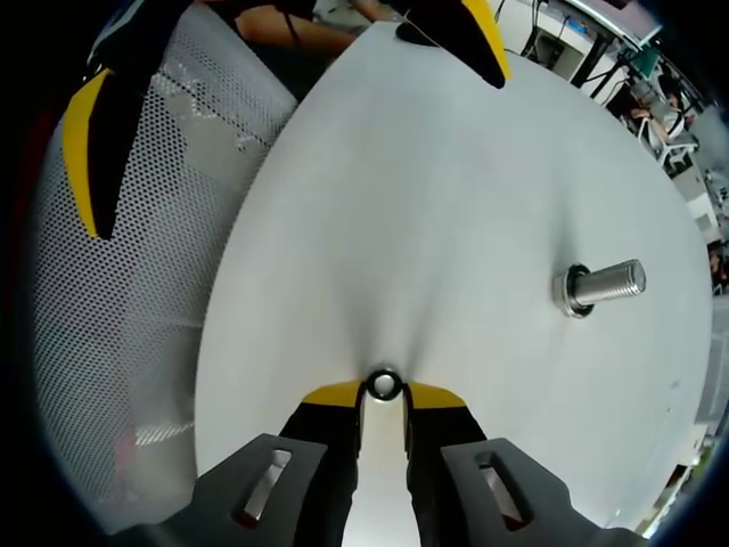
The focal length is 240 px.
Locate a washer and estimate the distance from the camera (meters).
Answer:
[384,384], 0.117 meters

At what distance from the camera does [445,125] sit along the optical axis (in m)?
0.154

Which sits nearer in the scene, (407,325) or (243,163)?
(407,325)

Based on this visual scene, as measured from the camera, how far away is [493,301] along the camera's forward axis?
0.421 feet

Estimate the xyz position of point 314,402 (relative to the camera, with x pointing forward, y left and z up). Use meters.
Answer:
(0.079, 0.022, -0.045)

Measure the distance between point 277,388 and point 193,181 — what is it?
0.153 metres

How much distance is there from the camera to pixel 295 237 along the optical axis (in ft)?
0.451

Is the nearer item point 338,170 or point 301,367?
point 301,367

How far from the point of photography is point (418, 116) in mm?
156

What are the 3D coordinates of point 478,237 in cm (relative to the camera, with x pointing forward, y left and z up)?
(13.6, -6.4, 2.5)

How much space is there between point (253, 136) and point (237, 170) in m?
0.032

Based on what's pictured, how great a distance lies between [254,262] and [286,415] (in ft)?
0.306

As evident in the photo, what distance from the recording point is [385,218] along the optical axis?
139 millimetres

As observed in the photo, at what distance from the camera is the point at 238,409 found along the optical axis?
117 millimetres

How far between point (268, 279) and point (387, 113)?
151mm

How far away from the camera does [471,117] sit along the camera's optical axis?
0.515 ft

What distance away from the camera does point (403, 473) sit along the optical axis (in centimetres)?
10.9
